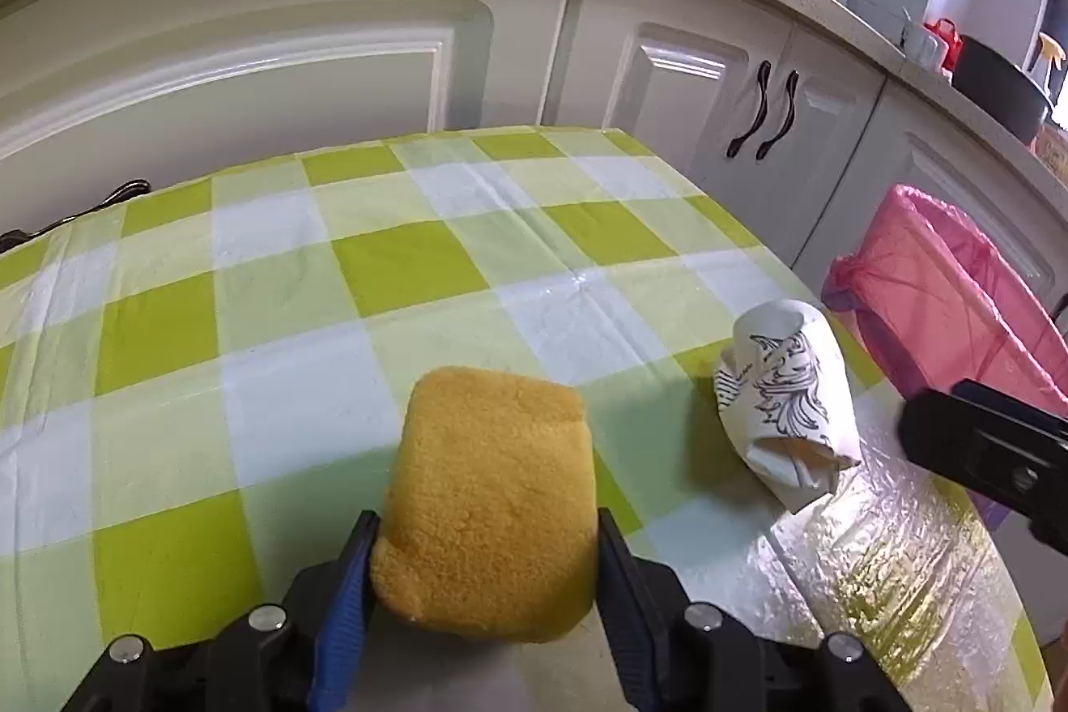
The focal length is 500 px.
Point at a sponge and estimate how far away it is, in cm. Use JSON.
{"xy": [493, 508], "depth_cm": 10.9}
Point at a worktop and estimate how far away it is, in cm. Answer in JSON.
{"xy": [165, 370], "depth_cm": 16.2}
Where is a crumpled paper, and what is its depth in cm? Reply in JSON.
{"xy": [789, 398], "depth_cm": 12.4}
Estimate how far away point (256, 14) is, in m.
0.205
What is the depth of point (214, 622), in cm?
11.4
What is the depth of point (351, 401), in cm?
16.5
